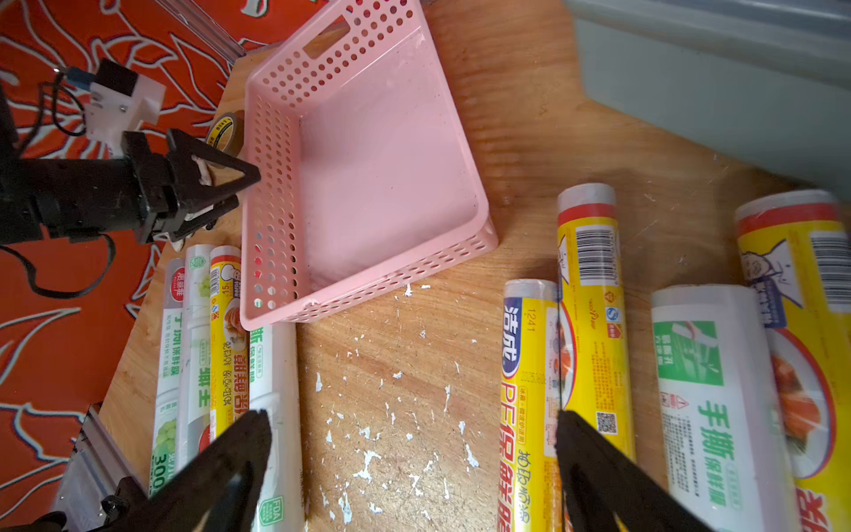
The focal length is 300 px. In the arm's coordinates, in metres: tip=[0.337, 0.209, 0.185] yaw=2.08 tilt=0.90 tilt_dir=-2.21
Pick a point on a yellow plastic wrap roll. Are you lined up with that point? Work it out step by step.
Yellow plastic wrap roll: pixel (530, 391)
Where the gripper would land if lowered straight down: (508, 400)
Offset right in the picture ≈ 0.015 m
Offset up in the picture ≈ 0.006 m
Picture right, in the arm's axes = (cos(yaw), sin(yaw)) = (cos(2.08), sin(2.08)) = (-0.487, 0.873)
Picture up, in the arm's axes = (-sin(yaw), cos(yaw)) = (-0.873, -0.487)
Move = offset right × picture right + offset up × picture up = 0.015 × (-0.487, 0.873) + 0.006 × (-0.873, -0.487) = (-0.013, 0.010) m
Goal = tip + move = (0.337, 0.209) + (-0.013, 0.010) = (0.324, 0.219) m
Distance to move = √((-0.013)² + 0.010²) = 0.016 m
Lined up (within 0.02 m)? 0.016 < 0.02, so yes
